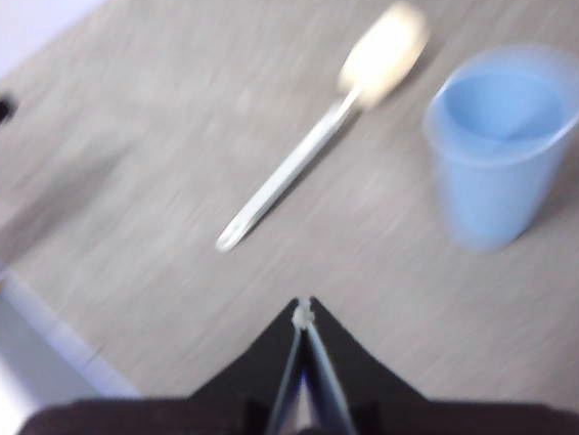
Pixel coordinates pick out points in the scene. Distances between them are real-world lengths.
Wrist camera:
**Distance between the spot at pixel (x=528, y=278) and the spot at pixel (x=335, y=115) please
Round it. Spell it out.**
Twenty-three centimetres.

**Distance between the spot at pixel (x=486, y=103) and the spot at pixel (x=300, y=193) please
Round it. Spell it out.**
Eighteen centimetres.

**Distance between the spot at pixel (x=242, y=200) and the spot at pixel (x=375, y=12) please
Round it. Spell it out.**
Thirty-one centimetres.

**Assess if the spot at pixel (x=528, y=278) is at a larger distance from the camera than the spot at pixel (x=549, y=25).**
No.

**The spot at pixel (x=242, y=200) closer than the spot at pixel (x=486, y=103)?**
No.

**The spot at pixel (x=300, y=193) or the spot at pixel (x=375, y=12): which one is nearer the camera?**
The spot at pixel (x=300, y=193).

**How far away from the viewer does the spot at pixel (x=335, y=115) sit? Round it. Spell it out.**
Forty-four centimetres.

